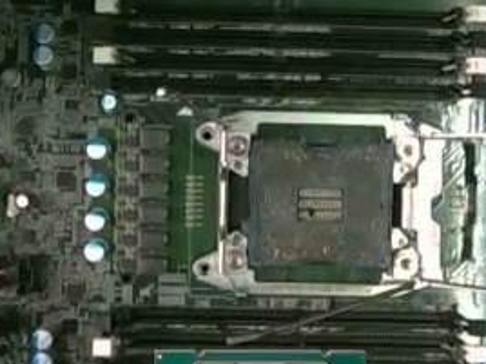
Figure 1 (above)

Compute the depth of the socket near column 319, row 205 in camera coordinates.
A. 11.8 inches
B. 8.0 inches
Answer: A
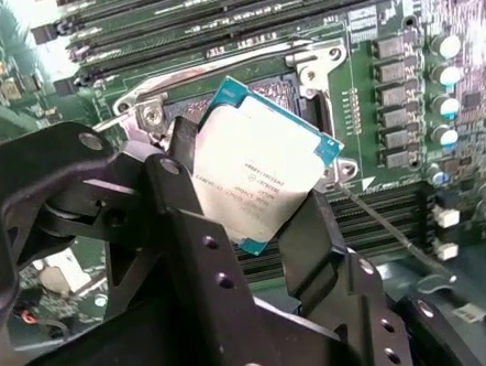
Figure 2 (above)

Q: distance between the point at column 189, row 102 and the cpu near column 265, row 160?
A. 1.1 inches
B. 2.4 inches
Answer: B
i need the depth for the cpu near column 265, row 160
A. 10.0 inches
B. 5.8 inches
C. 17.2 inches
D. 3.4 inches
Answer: B
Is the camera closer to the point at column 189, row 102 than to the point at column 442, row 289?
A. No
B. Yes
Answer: B
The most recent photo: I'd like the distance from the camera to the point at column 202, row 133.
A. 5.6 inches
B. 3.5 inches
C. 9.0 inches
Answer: A
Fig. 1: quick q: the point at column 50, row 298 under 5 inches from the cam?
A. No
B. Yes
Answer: A
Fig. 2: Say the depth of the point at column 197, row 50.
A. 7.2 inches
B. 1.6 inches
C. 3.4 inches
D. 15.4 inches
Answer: A
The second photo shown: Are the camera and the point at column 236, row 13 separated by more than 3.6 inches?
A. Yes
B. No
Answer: A
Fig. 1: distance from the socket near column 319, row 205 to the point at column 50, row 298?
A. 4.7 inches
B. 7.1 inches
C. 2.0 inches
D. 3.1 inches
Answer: A
